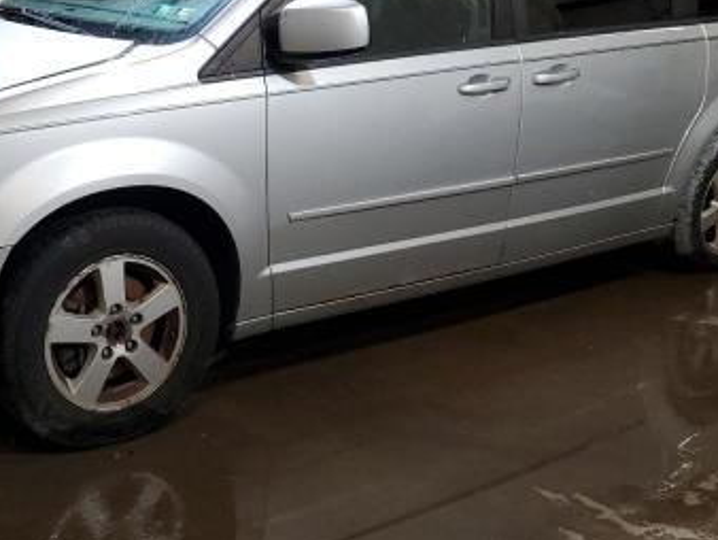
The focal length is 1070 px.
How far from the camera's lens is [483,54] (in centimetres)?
372

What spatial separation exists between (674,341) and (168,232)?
220 cm

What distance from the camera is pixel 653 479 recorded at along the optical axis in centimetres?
323

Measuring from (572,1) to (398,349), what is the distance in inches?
57.5

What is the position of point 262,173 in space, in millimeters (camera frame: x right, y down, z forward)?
(-291, -291, 3204)

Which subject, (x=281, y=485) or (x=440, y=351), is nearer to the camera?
(x=281, y=485)

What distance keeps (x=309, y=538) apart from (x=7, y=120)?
4.36ft

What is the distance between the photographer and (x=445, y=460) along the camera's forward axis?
326cm

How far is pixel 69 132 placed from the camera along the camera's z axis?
9.22 feet

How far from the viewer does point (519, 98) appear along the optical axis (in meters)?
3.83

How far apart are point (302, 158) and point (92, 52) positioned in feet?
2.35

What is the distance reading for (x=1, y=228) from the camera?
2.72 meters

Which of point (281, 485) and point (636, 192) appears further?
point (636, 192)

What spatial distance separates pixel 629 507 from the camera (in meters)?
3.06

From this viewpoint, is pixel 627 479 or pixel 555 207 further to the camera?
pixel 555 207

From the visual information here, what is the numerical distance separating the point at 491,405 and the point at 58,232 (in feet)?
5.16

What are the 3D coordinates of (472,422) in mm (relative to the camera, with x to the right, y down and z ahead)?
(355, 478, 3516)

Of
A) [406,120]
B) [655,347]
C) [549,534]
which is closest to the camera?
[549,534]

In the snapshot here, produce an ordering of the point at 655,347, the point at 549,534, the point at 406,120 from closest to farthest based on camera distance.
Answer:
the point at 549,534, the point at 406,120, the point at 655,347

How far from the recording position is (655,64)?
14.2 feet

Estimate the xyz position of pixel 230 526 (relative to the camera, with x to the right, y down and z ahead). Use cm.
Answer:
(-34, 66, 283)

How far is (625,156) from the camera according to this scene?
4.34m

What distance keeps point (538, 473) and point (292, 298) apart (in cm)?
90
